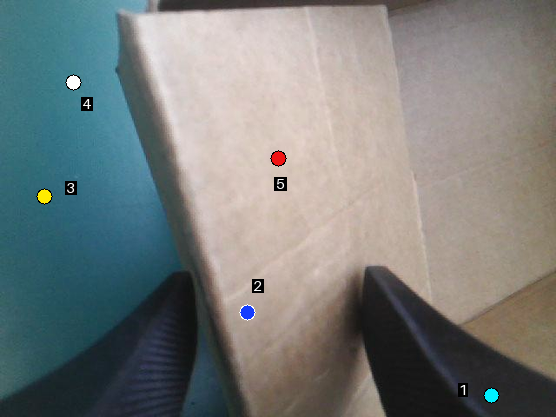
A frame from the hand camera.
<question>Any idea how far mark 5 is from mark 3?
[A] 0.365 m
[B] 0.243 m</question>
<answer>[B] 0.243 m</answer>
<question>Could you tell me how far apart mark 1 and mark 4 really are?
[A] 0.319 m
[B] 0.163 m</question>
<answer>[A] 0.319 m</answer>
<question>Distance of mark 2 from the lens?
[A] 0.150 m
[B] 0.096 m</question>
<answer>[B] 0.096 m</answer>
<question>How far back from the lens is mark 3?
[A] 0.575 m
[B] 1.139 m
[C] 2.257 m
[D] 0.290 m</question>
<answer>[D] 0.290 m</answer>
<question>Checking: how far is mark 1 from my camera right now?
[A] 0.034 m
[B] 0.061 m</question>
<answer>[B] 0.061 m</answer>
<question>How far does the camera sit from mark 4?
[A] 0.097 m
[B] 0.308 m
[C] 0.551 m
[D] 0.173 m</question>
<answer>[B] 0.308 m</answer>
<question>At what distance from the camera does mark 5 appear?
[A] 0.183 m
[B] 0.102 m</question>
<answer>[B] 0.102 m</answer>
